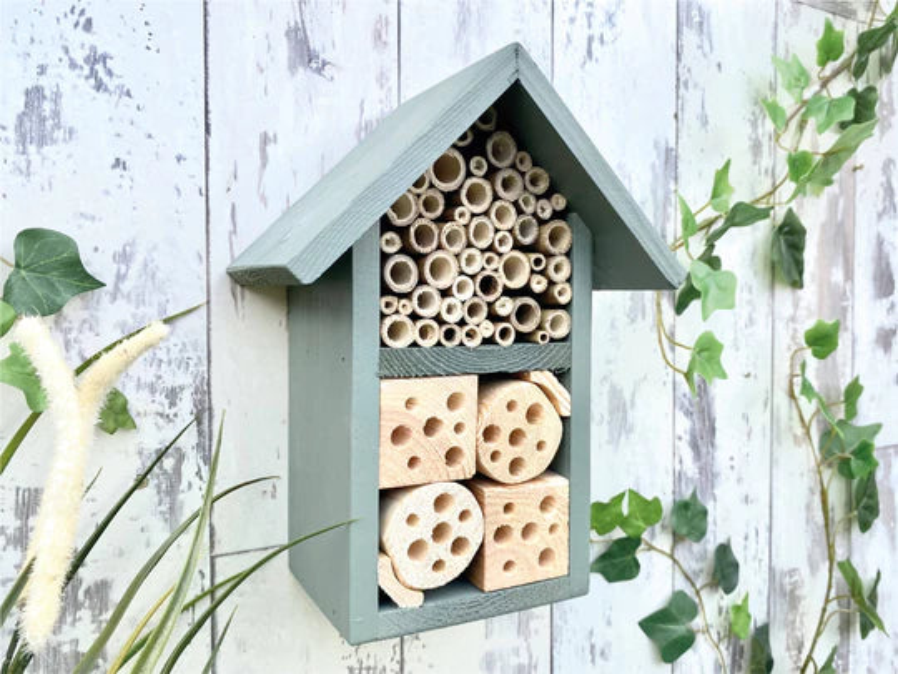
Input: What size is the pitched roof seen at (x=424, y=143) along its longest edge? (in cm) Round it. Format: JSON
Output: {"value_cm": 16}
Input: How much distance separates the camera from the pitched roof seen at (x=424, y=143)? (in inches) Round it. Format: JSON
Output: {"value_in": 15}
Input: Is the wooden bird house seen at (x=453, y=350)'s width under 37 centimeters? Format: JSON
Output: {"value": true}
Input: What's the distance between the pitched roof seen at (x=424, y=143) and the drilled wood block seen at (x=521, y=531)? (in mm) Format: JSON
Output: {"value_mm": 169}
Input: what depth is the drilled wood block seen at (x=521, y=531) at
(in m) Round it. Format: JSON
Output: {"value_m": 0.44}
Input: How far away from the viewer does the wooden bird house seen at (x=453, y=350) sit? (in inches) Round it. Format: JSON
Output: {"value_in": 17}
